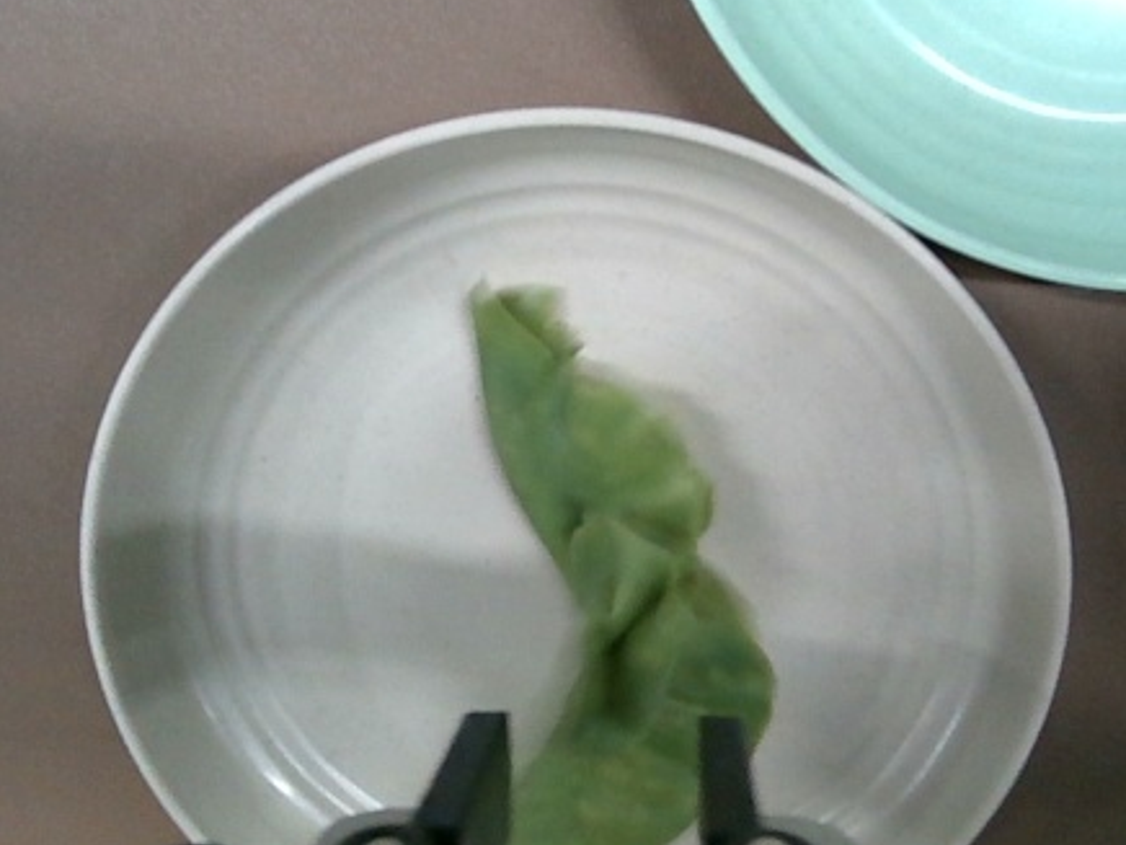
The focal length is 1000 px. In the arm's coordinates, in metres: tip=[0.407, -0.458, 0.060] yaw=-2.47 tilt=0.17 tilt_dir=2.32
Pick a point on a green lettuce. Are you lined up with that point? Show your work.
Green lettuce: at (618, 569)
Going straight down, the gripper lands at: (612, 652)
Gap right in the picture ≈ 0.002 m
Gap up in the picture ≈ 0.019 m
Picture right, in the arm's axes = (cos(yaw), sin(yaw)) = (cos(-2.47), sin(-2.47)) = (-0.783, -0.622)
Picture up, in the arm's axes = (-sin(yaw), cos(yaw)) = (0.622, -0.783)
Move = gap right * picture right + gap up * picture up = 0.002 * (-0.783, -0.622) + 0.019 * (0.622, -0.783) = (0.010, -0.016) m
New position = tip + move = (0.407, -0.458) + (0.010, -0.016) = (0.417, -0.474) m
Length of the move = sqrt(0.010^2 + (-0.016)^2) = 0.019 m
Lined up (within 0.02 m)? 0.019 < 0.02, so yes
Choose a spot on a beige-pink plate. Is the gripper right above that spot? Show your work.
Beige-pink plate: at (267, 569)
Going straight down, the gripper lands at: (612, 652)
Gap right in the picture ≈ -0.074 m
Gap up in the picture ≈ 0.018 m
Picture right, in the arm's axes = (cos(yaw), sin(yaw)) = (cos(-2.47), sin(-2.47)) = (-0.783, -0.622)
Picture up, in the arm's axes = (-sin(yaw), cos(yaw)) = (0.622, -0.783)
Move = gap right * picture right + gap up * picture up = -0.074 * (-0.783, -0.622) + 0.018 * (0.622, -0.783) = (0.069, 0.032) m
New position = tip + move = (0.407, -0.458) + (0.069, 0.032) = (0.476, -0.426) m
Length of the move = sqrt(0.069^2 + 0.032^2) = 0.076 m
Lined up (within 0.02 m)? 0.076 >= 0.02, so no
